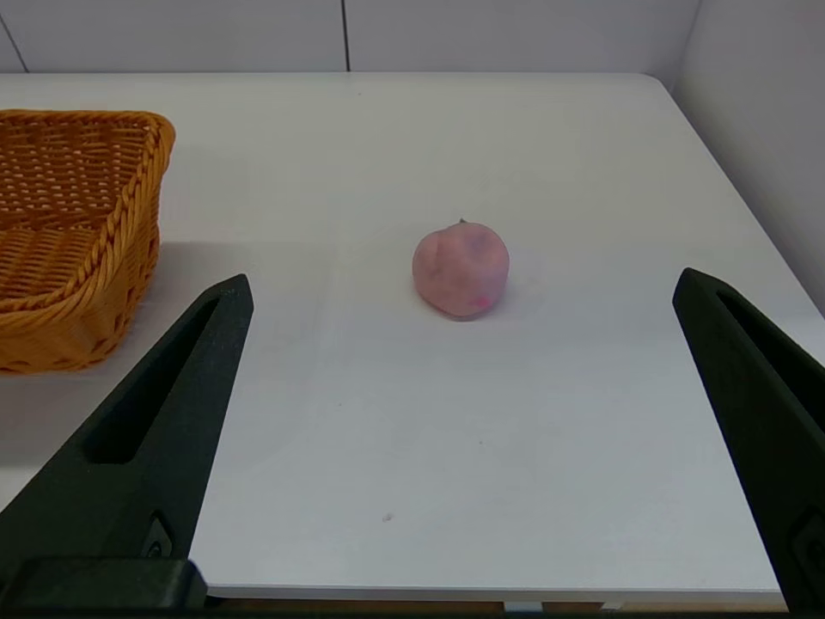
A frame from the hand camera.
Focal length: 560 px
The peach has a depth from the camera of 36.5 cm.
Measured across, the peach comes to 6.6 cm.
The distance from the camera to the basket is 44.8 cm.
